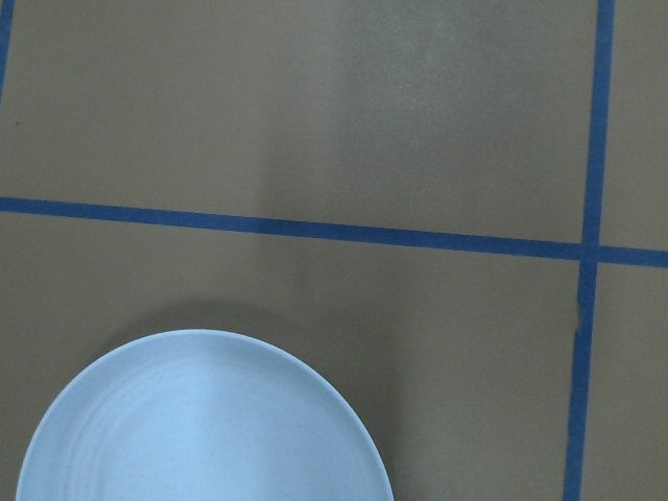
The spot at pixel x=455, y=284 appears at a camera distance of 298 mm.
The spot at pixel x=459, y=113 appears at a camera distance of 303 mm.
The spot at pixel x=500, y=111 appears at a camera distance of 300 mm.
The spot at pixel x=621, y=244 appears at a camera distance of 289 mm.
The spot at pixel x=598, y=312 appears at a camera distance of 288 mm.
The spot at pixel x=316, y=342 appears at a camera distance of 305 mm.
